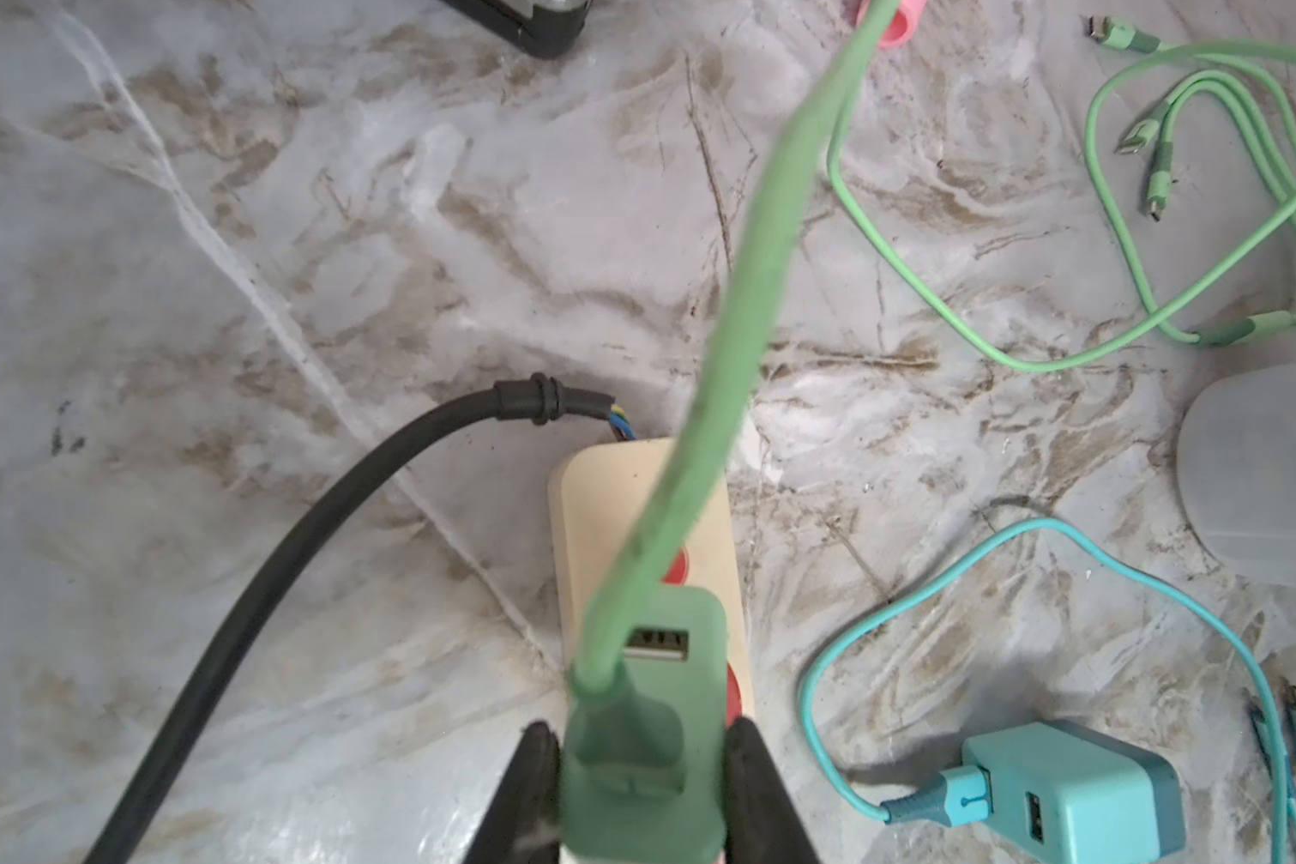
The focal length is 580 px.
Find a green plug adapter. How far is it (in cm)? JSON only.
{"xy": [643, 818], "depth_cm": 7.2}
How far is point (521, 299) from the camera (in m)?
0.18
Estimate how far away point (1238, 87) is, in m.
0.28
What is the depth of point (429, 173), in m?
0.17
